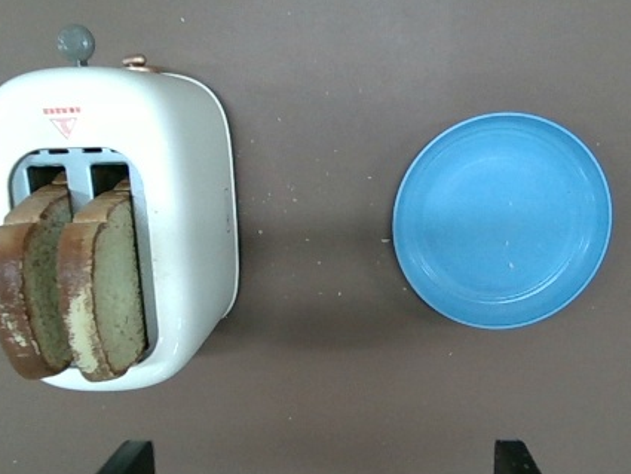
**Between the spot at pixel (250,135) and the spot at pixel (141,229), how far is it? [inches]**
6.9in

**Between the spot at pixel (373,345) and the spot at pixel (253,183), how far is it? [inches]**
7.7in

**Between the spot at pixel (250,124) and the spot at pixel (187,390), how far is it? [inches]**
10.7in

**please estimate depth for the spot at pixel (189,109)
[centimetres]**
42.8cm

